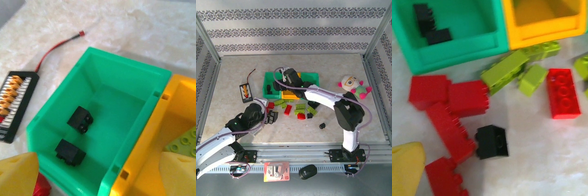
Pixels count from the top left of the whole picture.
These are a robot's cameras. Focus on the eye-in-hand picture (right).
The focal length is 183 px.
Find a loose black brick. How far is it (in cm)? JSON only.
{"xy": [492, 142], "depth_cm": 18.0}
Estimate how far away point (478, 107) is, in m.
0.200
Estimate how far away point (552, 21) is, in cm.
24.6
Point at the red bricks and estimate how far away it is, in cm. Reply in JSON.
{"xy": [450, 131], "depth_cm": 18.2}
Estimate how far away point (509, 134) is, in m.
0.219
